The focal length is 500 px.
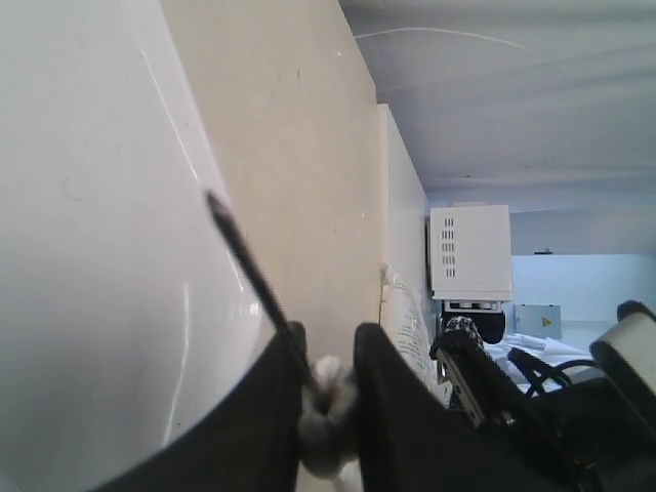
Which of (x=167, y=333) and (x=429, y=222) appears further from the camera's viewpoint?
(x=429, y=222)

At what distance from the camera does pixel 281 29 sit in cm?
44.1

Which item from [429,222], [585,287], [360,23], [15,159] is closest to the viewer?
[15,159]

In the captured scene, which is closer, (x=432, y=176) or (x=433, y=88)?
(x=433, y=88)

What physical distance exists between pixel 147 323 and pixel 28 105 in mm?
105

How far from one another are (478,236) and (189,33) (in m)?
1.326

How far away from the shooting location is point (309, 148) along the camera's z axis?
49.8 cm

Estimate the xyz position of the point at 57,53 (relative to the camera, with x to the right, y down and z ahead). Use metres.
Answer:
(-0.100, -0.063, 0.190)

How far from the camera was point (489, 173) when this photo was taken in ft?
5.080

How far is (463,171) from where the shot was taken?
153.0 centimetres

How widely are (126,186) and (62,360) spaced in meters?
0.077

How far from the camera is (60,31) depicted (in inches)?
7.59

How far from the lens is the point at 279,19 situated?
43.6 centimetres

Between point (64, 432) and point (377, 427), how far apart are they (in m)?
0.150

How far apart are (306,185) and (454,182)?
1.227 metres

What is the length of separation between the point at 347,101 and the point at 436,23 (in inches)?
10.06

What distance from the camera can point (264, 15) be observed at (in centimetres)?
40.5

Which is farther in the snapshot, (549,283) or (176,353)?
(549,283)

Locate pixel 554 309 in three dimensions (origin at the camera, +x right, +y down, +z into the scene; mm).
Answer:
(1868, 707, 4174)

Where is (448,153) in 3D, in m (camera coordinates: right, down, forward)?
(0.333, -0.190, 1.380)

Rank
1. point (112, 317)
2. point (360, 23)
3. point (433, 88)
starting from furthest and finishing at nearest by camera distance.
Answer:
point (433, 88)
point (360, 23)
point (112, 317)

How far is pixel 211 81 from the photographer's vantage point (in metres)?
0.310

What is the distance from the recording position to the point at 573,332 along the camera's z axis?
4.080m
